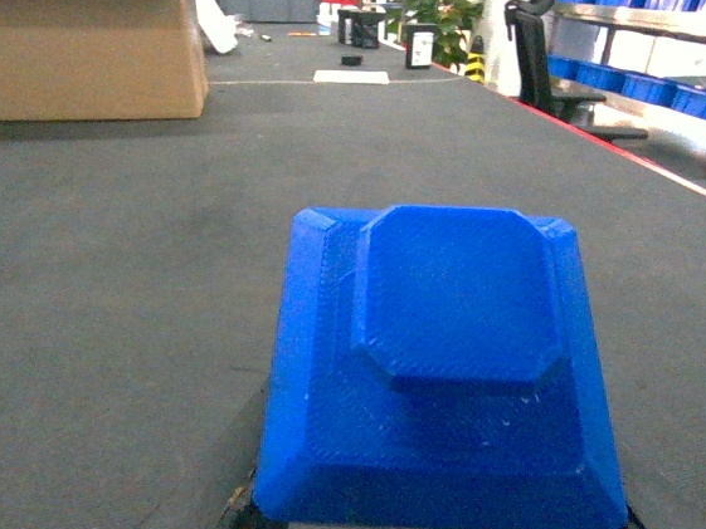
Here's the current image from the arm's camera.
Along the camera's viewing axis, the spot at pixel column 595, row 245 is 62 cm out.
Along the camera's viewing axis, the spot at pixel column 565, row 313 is 7 cm out.
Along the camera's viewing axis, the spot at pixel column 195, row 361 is 42 cm out.
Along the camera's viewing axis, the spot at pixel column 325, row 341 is 7 cm out.
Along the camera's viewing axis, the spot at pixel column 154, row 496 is 31 cm out.
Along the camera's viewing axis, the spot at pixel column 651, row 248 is 61 cm out.
